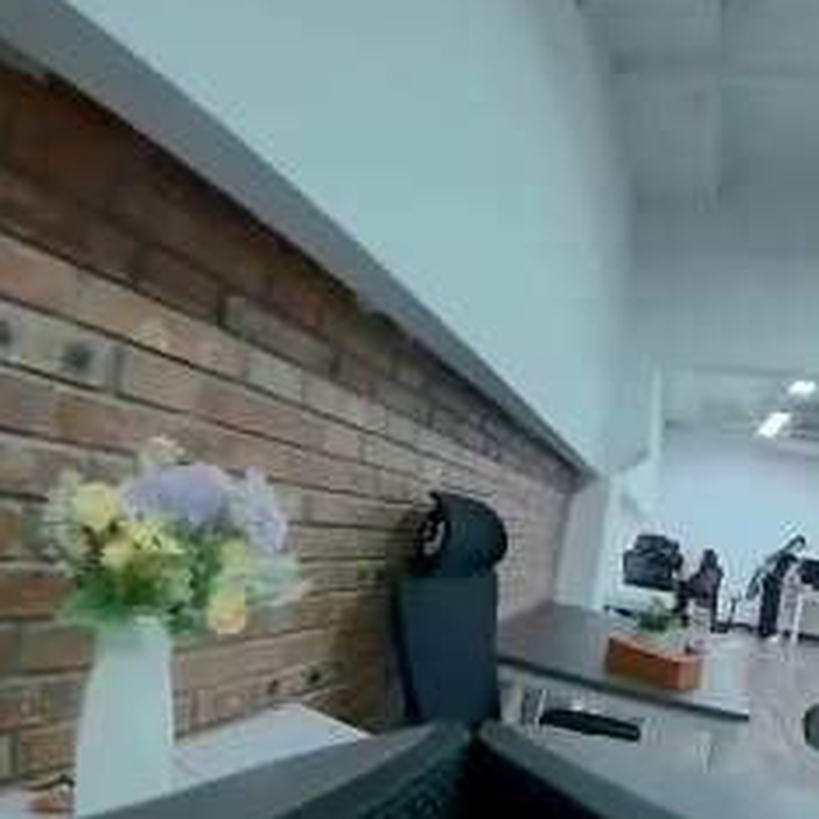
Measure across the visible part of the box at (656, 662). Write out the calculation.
Real size ≈ 27.3 cm
Opposite edges: (605, 656), (703, 668)
Size in the image = √((703 - 605)² + (668 - 656)²) = 99 px
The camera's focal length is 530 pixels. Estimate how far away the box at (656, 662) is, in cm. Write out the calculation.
Depth = focal length × real size / size in the image = 530 × 27.3 / 99 = 146.2 cm
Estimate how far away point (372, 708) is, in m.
1.070
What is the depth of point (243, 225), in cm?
61.1
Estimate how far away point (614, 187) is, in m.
2.202
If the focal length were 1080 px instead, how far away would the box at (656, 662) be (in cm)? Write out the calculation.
Depth = focal length × real size / size in the image = 1080 × 27.3 / 99 = 297.8 cm
